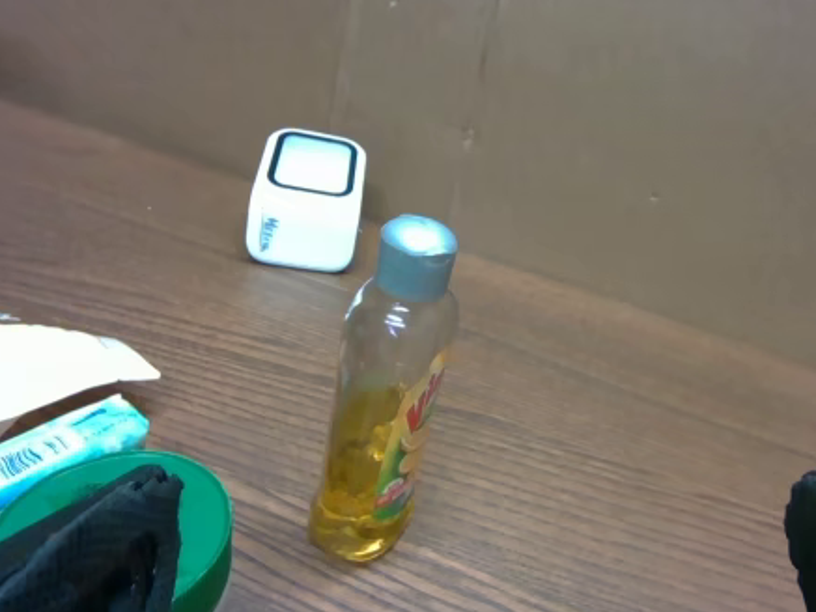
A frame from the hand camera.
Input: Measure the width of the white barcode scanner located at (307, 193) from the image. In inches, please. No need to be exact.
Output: 3 inches
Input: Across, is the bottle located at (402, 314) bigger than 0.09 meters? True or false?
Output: false
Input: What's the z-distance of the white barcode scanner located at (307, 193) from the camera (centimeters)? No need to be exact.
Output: 51 centimeters
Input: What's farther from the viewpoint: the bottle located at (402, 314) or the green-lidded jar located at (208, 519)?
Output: the bottle
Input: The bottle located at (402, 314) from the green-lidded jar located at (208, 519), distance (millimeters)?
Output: 96 millimeters
